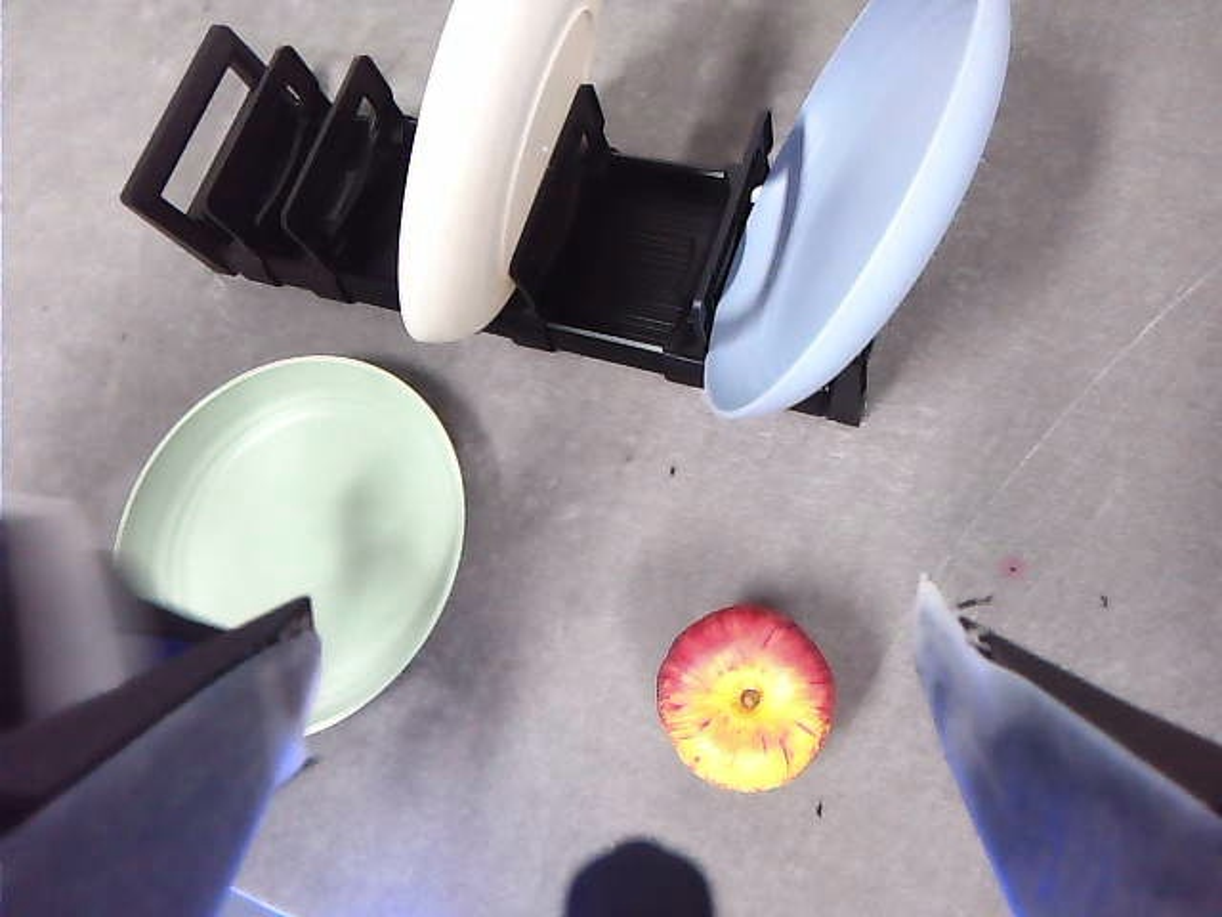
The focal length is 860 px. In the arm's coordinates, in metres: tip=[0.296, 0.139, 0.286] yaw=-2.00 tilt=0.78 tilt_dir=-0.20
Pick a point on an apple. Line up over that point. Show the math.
Apple: at (745, 700)
Going straight down, the gripper lands at: (741, 729)
Offset right in the image ≈ 0.002 m
Offset up in the image ≈ 0.011 m
Image right, in the arm's axes = (cos(yaw), sin(yaw)) = (cos(-2.00), sin(-2.00)) = (-0.416, -0.909)
Image up, in the arm's axes = (-sin(yaw), cos(yaw)) = (0.909, -0.416)
Move = offset right · image right + offset up · image up = 0.002 · (-0.416, -0.909) + 0.011 · (0.909, -0.416) = (0.009, -0.006) m
Target = tip + move = (0.296, 0.139) + (0.009, -0.006) = (0.305, 0.133) m
Length of the move = √(0.009² + (-0.006)²) = 0.011 m
Already lined up (within 0.02 m)? 0.011 < 0.02, so yes
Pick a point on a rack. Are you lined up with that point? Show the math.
Rack: at (230, 155)
Going straight down, the gripper lands at: (741, 729)
Offset right in the image ≈ -0.260 m
Offset up in the image ≈ 0.297 m
Image right, in the arm's axes = (cos(yaw), sin(yaw)) = (cos(-2.00), sin(-2.00)) = (-0.416, -0.909)
Image up, in the arm's axes = (-sin(yaw), cos(yaw)) = (0.909, -0.416)
Move = offset right · image right + offset up · image up = -0.260 · (-0.416, -0.909) + 0.297 · (0.909, -0.416) = (0.378, 0.113) m
Target = tip + move = (0.296, 0.139) + (0.378, 0.113) = (0.674, 0.252) m
Length of the move = √(0.378² + 0.113²) = 0.395 m
Lined up (within 0.02 m)? 0.395 ≥ 0.02, so no
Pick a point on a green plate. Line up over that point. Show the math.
Green plate: at (294, 526)
Going straight down, the gripper lands at: (741, 729)
Offset right in the image ≈ -0.239 m
Offset up in the image ≈ 0.112 m
Image right, in the arm's axes = (cos(yaw), sin(yaw)) = (cos(-2.00), sin(-2.00)) = (-0.416, -0.909)
Image up, in the arm's axes = (-sin(yaw), cos(yaw)) = (0.909, -0.416)
Move = offset right · image right + offset up · image up = -0.239 · (-0.416, -0.909) + 0.112 · (0.909, -0.416) = (0.201, 0.171) m
Target = tip + move = (0.296, 0.139) + (0.201, 0.171) = (0.497, 0.310) m
Length of the move = √(0.201² + 0.171²) = 0.264 m
Already lined up (within 0.02 m)? 0.264 ≥ 0.02, so no
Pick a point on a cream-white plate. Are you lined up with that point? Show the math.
Cream-white plate: at (487, 163)
Going straight down, the gripper lands at: (741, 729)
Offset right in the image ≈ -0.072 m
Offset up in the image ≈ 0.183 m
Image right, in the arm's axes = (cos(yaw), sin(yaw)) = (cos(-2.00), sin(-2.00)) = (-0.416, -0.909)
Image up, in the arm's axes = (-sin(yaw), cos(yaw)) = (0.909, -0.416)
Move = offset right · image right + offset up · image up = -0.072 · (-0.416, -0.909) + 0.183 · (0.909, -0.416) = (0.196, -0.011) m
Target = tip + move = (0.296, 0.139) + (0.196, -0.011) = (0.492, 0.128) m
Length of the move = √(0.196² + (-0.011)²) = 0.196 m
Lined up (within 0.02 m)? 0.196 ≥ 0.02, so no
